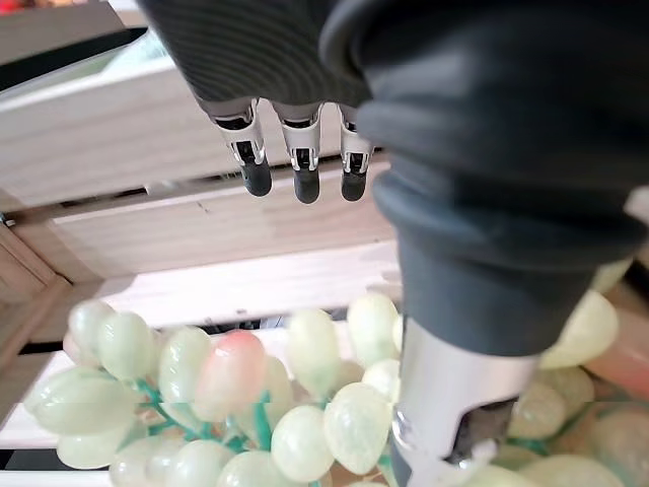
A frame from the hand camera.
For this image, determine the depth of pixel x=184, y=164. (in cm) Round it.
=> 25cm
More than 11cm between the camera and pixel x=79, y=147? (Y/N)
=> Y
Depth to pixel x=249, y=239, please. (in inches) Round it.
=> 11in
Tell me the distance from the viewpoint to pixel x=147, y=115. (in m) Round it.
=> 0.22m
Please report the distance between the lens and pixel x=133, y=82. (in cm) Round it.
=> 21cm
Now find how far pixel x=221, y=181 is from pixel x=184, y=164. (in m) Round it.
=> 0.03m
